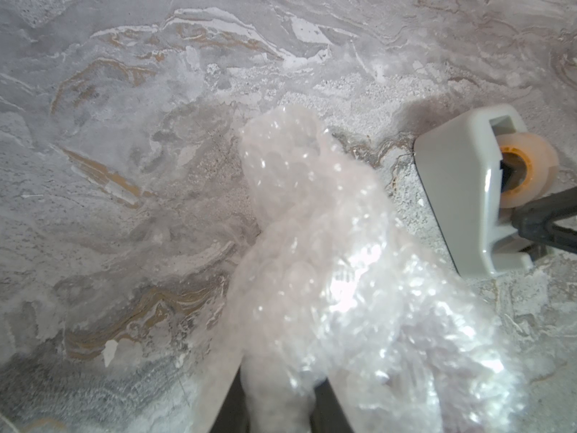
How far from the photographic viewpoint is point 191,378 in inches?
5.39

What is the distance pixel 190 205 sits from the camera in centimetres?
15.2

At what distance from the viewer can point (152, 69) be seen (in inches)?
6.27

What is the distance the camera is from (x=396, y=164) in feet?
0.67

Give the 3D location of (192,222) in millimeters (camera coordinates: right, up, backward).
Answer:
(-61, -3, -151)

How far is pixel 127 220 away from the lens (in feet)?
0.46

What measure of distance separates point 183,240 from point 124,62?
0.380 ft

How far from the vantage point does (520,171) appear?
0.554ft

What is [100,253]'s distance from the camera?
0.441 ft

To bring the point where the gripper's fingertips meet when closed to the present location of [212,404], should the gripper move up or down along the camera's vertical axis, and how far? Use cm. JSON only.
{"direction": "down", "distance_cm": 4.8}

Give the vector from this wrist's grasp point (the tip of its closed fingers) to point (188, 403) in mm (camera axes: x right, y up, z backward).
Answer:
(-54, -48, -40)

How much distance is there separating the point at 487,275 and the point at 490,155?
0.08 m

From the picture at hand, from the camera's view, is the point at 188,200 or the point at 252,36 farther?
the point at 252,36

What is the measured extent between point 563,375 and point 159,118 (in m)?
0.38

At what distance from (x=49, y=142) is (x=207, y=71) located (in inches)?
4.07

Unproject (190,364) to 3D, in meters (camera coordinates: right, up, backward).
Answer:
(-0.057, -0.081, -0.138)

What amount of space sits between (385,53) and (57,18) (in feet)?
0.79

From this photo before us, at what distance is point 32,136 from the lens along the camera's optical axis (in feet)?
0.44

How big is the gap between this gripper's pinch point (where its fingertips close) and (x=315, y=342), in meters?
0.03

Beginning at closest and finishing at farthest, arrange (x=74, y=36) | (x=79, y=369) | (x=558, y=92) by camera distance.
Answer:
(x=79, y=369), (x=74, y=36), (x=558, y=92)

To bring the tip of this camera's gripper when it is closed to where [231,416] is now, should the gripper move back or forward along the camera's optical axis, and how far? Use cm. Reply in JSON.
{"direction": "back", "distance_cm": 3.2}

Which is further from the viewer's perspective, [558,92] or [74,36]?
[558,92]

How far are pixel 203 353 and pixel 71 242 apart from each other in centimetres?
9.5

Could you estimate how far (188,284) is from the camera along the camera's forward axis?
0.14 metres

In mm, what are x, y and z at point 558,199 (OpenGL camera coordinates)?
(166, 10, -155)

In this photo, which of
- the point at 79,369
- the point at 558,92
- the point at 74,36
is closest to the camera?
the point at 79,369
